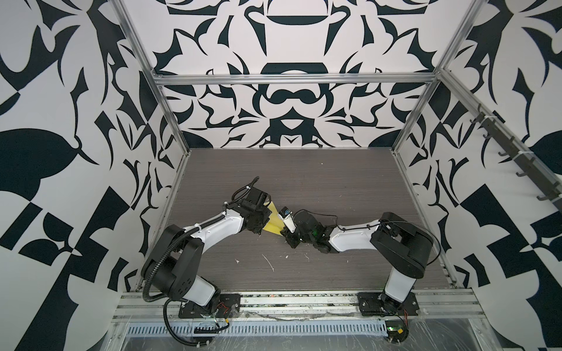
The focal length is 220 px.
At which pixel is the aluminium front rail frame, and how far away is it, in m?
(460, 305), 0.776 m
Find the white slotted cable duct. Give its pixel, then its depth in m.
(348, 328), 0.717 m
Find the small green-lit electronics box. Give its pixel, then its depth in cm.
(395, 329), 72.6 cm
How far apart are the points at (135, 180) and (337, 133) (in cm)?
98.0
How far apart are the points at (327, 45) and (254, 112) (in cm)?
44.8
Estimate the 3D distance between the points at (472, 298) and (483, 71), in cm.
78.9
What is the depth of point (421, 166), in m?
1.047
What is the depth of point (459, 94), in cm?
81.1
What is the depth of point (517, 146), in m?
0.615
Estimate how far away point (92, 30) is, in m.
0.677
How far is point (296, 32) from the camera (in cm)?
83.3
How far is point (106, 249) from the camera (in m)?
0.714
